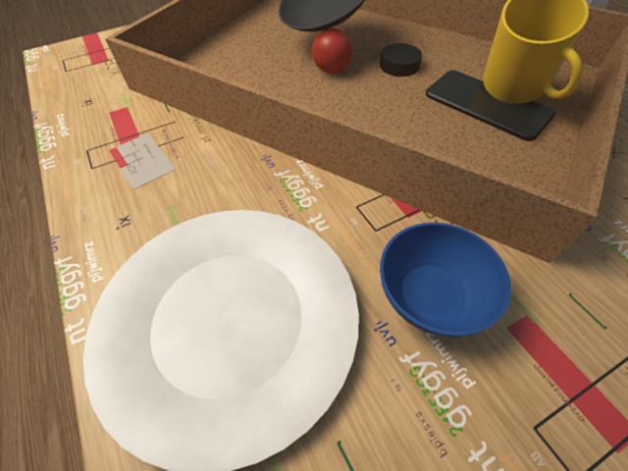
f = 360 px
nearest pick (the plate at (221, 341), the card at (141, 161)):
the plate
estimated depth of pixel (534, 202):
32 cm
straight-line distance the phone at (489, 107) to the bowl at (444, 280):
28 cm
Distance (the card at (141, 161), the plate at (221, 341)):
27 cm
